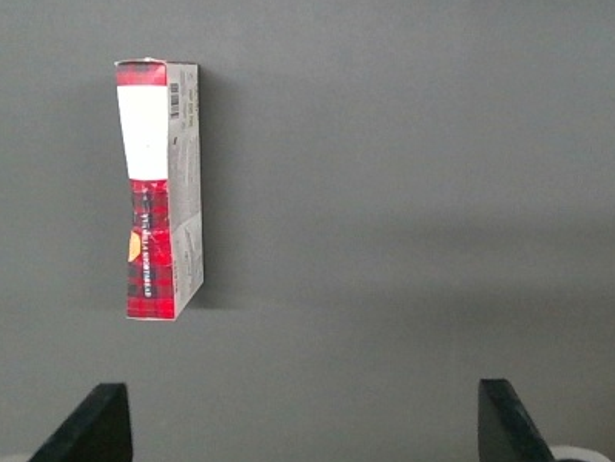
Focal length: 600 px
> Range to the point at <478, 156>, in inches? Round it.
21 in
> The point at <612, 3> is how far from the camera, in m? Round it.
0.49 m
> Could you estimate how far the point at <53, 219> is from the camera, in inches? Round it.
22 in
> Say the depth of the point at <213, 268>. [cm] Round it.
57 cm
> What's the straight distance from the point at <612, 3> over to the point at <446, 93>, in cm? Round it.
16 cm
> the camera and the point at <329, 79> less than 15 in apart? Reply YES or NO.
NO
